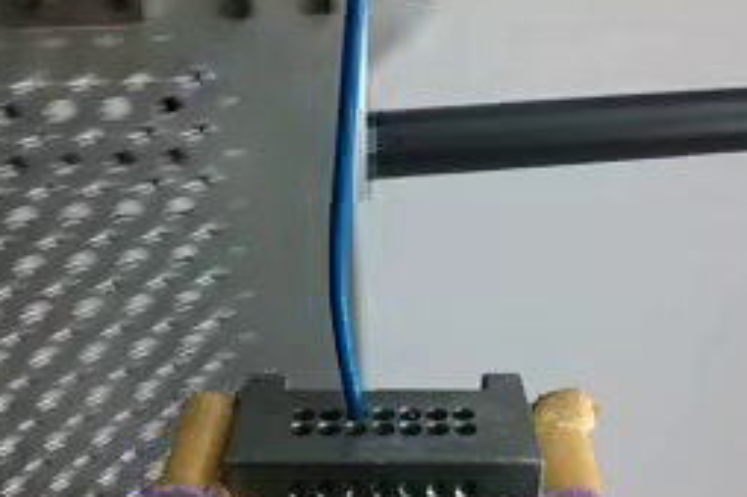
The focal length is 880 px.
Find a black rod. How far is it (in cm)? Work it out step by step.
Location: (636, 127)
Edges: (679, 93), (684, 155)
Size in pixels = √((684 − 679)² + (155 − 93)²) = 62 px
True size ≈ 2.8 cm
Depth = focal length × true size ÷ size in pixels = 880 × 2.8 ÷ 62 = 39.7 cm
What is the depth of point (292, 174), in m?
0.357
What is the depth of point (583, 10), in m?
0.386
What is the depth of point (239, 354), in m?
0.383
